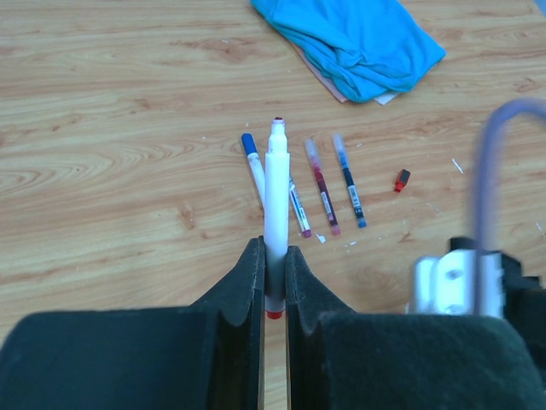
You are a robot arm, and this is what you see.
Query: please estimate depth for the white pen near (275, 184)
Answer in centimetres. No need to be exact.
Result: 12
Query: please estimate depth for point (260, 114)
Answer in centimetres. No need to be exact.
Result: 48
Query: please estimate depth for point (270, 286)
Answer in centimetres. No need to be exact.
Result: 9
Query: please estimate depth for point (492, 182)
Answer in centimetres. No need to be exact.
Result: 50
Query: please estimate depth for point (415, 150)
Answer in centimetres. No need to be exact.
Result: 50
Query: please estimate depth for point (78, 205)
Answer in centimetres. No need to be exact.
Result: 39
